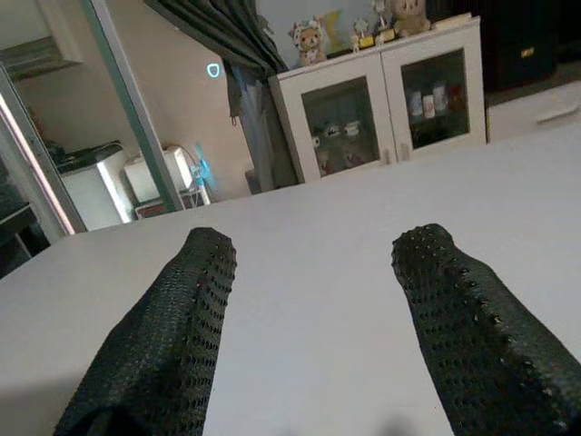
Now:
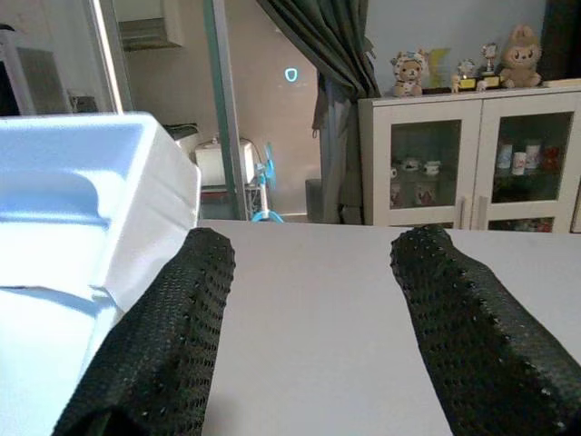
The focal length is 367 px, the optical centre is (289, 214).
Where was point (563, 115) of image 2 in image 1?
[456, 54]
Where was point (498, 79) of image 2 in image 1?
[393, 31]
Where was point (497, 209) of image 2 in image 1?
[420, 153]
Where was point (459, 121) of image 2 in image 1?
[364, 77]
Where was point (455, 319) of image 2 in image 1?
on the gripper
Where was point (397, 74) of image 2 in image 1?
[297, 44]
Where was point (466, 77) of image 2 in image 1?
[364, 35]
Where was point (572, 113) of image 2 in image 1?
[462, 50]
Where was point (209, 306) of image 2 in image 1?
on the gripper
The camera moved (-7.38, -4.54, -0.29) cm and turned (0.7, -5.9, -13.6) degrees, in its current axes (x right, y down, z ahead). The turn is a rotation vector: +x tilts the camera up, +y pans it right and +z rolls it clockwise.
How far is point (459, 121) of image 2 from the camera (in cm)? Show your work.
Match in image 1: (364, 77)
Lens distortion: small
With the camera's turn undone = (364, 77) rotated by (-0.7, 5.9, 13.6) degrees = (434, 104)
Shift in x = 434 - 459 = -25 px
Pixels from centre = 434 - 289 = 145 px
Depth = (focal length * move right - pixels from centre * move ahead) / shift = (367 * (-7.38) - 145 * (-0.29)) / (-25) = (-2708.46 - (-42.05)) / (-25) = -2666.41 / (-25) = 106.7 cm
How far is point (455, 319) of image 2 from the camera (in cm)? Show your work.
Match in image 1: it moves with the camera, so can't triangulate
Estimated depth ≈ 7.2 cm
